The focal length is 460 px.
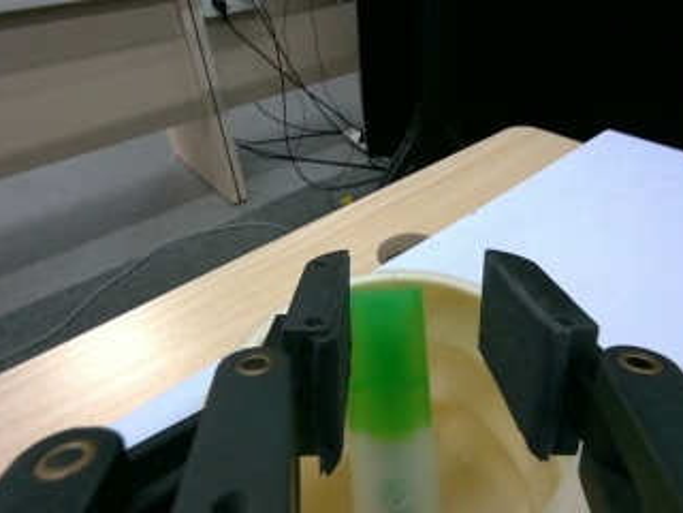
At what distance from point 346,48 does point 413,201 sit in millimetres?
1376

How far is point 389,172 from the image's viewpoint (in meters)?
1.448

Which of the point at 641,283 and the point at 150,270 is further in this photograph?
the point at 150,270

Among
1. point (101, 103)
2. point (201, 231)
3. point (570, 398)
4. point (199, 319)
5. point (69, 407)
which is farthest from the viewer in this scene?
point (201, 231)

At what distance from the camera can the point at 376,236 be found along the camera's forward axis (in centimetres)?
36.6

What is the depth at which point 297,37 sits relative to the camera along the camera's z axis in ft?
4.892

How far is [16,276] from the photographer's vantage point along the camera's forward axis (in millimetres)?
1504

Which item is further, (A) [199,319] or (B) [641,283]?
(A) [199,319]

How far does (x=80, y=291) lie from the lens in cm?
142.2

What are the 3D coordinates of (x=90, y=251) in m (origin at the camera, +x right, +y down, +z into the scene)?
(-0.812, -0.017, 1.576)

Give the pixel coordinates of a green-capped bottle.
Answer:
(391, 375)

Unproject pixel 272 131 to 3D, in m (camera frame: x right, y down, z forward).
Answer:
(-0.295, -0.541, 2.039)

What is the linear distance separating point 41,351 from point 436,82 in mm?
1251

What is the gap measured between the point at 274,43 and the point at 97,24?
0.480 meters

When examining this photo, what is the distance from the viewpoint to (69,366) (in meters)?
0.292

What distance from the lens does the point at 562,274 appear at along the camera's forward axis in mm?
284

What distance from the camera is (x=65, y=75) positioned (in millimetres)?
1237

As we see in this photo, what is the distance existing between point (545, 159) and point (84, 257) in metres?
1.514
